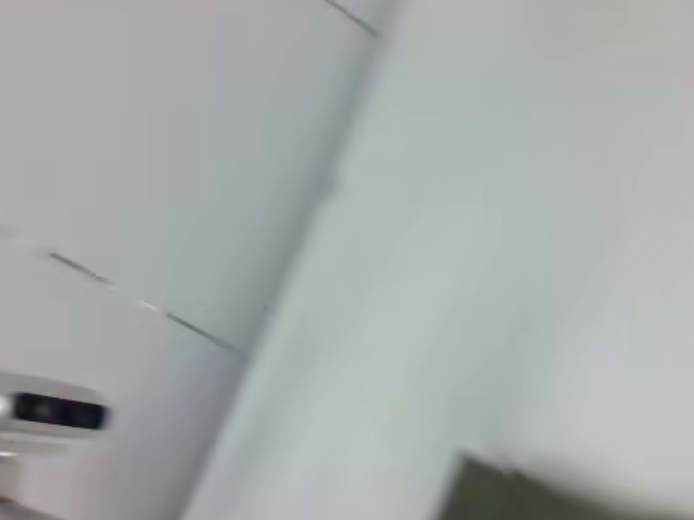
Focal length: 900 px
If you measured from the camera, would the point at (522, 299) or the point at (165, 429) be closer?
That would be the point at (522, 299).
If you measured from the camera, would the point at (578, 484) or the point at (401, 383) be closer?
That would be the point at (578, 484).
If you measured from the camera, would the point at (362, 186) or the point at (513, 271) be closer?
That would be the point at (513, 271).
